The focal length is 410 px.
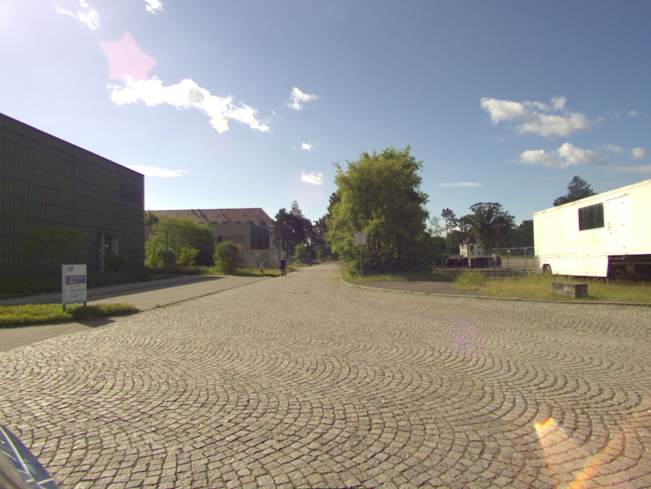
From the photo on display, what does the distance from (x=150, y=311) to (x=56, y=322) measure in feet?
8.58

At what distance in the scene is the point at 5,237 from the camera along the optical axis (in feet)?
83.7

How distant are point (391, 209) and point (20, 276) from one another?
72.6 feet

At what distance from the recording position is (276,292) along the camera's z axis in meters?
18.9

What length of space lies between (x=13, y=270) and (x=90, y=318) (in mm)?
18779

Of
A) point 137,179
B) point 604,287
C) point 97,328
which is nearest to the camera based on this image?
point 97,328

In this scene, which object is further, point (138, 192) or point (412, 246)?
point (138, 192)

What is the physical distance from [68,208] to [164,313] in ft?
84.3

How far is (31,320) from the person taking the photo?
9579 millimetres

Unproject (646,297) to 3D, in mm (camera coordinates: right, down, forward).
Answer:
(9519, 1525, 11827)

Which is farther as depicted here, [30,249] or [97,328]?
[30,249]

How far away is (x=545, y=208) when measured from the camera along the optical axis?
20692 mm

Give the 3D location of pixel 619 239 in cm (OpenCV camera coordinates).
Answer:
(1105, -19, 1502)

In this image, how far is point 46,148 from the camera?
2939 centimetres

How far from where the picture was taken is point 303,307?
12418mm

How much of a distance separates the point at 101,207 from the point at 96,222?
1.66 m

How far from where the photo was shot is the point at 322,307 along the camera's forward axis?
12.4m

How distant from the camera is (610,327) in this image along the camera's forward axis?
8.39 m

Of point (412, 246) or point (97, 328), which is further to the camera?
point (412, 246)

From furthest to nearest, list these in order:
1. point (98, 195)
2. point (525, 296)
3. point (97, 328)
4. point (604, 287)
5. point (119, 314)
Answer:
point (98, 195), point (604, 287), point (525, 296), point (119, 314), point (97, 328)

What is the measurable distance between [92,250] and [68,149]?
8100 millimetres

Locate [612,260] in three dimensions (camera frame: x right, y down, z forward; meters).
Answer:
(11.53, 0.61, 16.01)

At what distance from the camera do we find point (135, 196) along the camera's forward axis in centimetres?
4195
